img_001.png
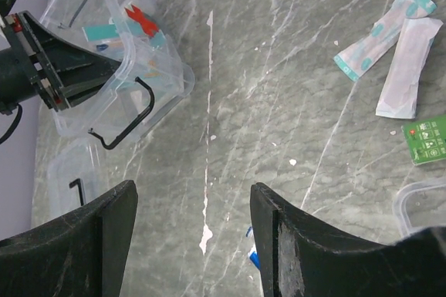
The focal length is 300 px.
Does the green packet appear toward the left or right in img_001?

right

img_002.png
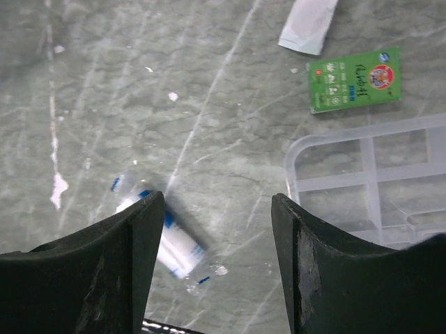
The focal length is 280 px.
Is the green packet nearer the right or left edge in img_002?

right

